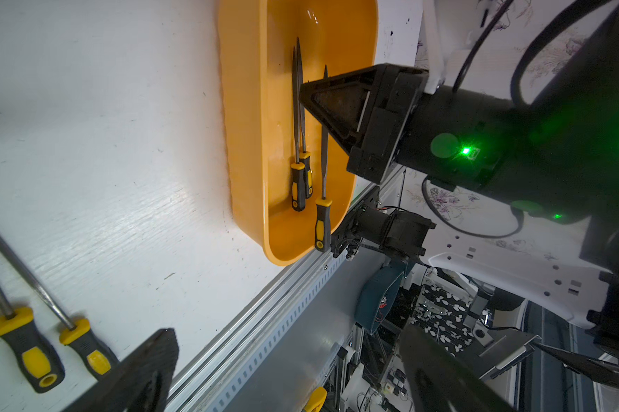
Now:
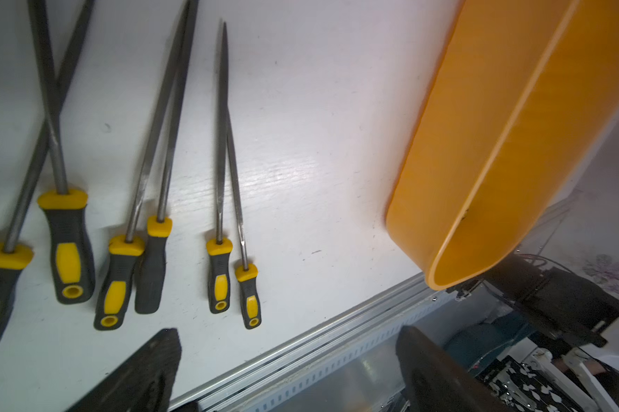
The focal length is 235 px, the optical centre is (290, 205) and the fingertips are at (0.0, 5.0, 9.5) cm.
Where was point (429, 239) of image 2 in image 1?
[259, 227]
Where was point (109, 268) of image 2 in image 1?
out of view
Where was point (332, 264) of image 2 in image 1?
[196, 280]
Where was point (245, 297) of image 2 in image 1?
[85, 355]
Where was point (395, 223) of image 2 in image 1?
[240, 221]
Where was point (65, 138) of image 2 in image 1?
out of view
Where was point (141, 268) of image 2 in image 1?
out of view
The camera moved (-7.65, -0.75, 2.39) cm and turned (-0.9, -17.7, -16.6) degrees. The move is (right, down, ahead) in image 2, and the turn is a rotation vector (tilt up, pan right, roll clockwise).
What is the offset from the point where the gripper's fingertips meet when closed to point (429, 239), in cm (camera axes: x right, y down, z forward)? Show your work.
Same point in image 1: (259, 227)
Lens distortion: small
With the camera's turn undone = (259, 227) rotated by (0.9, 17.7, 16.6) degrees = (327, 224)
Disparity in x = 327 - 429 = -102 px
Pixels from centre = 327 - 290 = 37 px
Depth = (focal length * move right - pixels from centre * move ahead) / disparity = (235 * (-7.65) - 37 * 2.39) / (-102) = (-1797.75 - 88.43) / (-102) = -1886.18 / (-102) = 18.5 cm
Right of the camera ~ 11.0 cm
Down from the camera ~ 2.5 cm
Offset = (right, down, depth) - fingertips = (11.0, 2.5, 18.5) - (0.0, 5.0, 9.5) = (11.0, -2.5, 9.0) cm
Between the fingers? no
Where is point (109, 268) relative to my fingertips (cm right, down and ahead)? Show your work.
Same point in image 1: out of view, so can't triangulate
Depth by eye ~ 13.1 cm
Right of the camera ~ -10.1 cm
Down from the camera ~ 3.3 cm
Offset = (right, down, depth) - fingertips = (-10.1, 3.3, 13.1) - (0.0, 5.0, 9.5) = (-10.1, -1.7, 3.6) cm
Between the fingers? no
